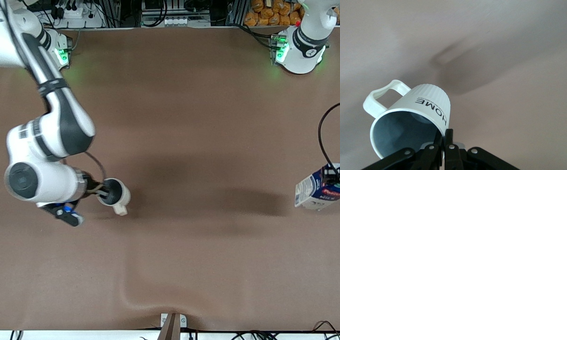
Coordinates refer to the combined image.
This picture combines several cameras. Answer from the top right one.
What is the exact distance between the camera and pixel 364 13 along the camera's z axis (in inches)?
9.75

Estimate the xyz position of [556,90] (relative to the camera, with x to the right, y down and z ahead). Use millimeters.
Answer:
(221, 11, 295)

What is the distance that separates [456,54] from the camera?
27.2cm

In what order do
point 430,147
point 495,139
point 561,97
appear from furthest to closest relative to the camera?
point 495,139 > point 561,97 > point 430,147

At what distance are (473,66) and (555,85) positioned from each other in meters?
0.180

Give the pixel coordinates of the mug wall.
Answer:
(411, 122)

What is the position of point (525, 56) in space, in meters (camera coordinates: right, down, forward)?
(0.140, -0.058, 0.267)

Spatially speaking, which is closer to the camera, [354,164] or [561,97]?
[561,97]

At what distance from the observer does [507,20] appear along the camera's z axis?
0.797 ft

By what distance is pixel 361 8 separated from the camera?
0.245m

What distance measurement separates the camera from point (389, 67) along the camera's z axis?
288 mm

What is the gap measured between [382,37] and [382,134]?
0.623 feet

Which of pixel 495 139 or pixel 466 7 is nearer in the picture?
pixel 466 7

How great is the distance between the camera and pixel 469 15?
242mm

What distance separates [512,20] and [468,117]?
222mm

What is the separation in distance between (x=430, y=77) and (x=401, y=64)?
6.7 centimetres

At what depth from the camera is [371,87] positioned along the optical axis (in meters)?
0.307

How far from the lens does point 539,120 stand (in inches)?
12.95
